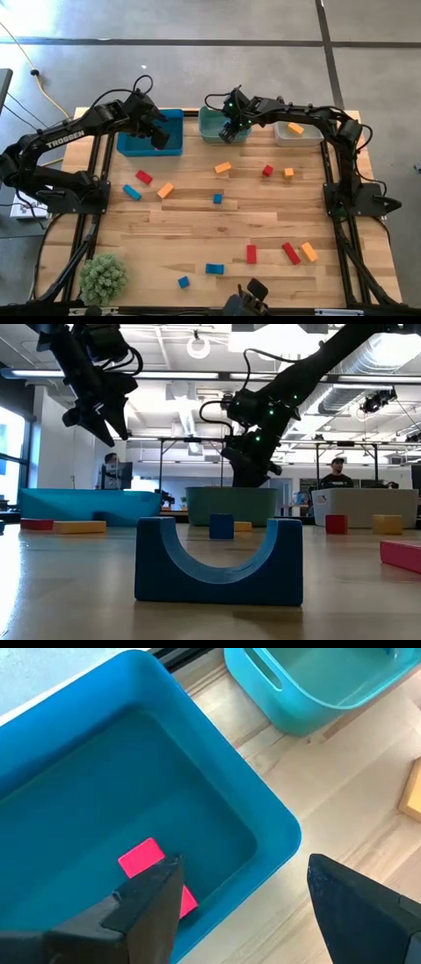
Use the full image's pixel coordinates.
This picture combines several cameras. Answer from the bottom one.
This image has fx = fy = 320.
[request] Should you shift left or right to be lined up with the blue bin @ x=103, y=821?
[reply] Left
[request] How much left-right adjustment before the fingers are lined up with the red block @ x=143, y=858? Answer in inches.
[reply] Left by 2.7 in
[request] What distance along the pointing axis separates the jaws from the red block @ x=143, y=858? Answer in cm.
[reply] 11.0 cm
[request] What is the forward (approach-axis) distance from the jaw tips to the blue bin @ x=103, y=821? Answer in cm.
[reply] 14.7 cm
